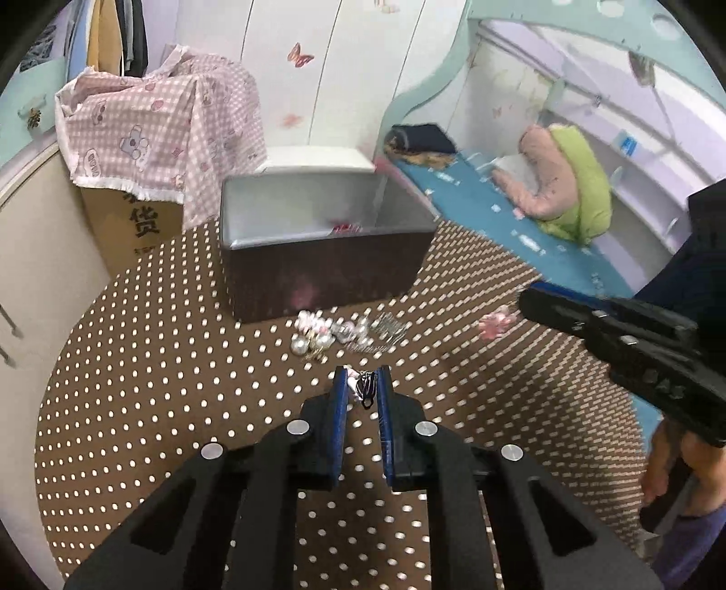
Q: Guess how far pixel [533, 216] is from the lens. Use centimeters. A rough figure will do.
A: 119 cm.
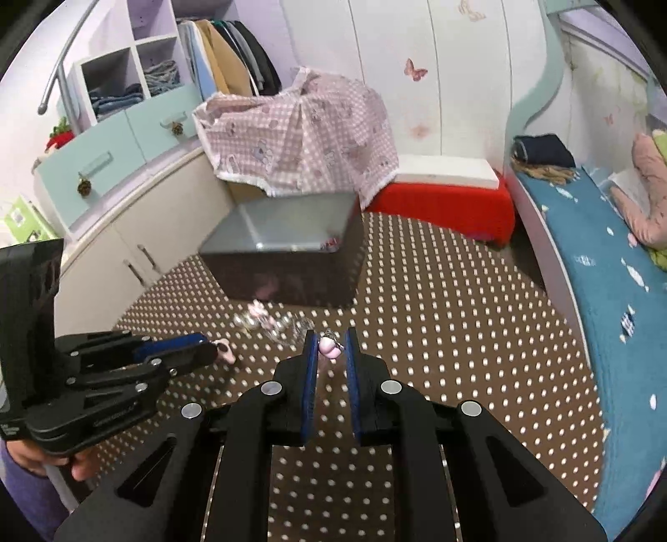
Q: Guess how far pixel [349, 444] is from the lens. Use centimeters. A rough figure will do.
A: 15 cm.
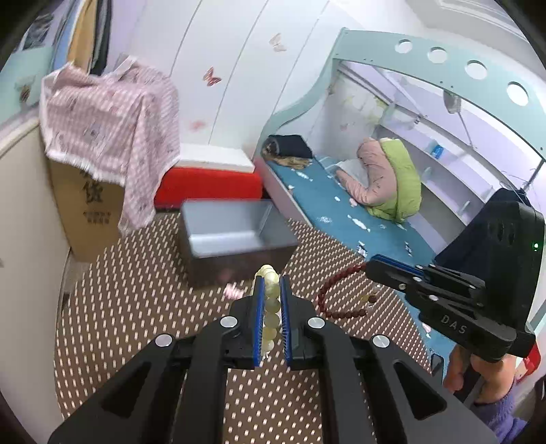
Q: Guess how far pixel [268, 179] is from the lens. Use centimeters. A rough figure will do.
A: 145 cm.
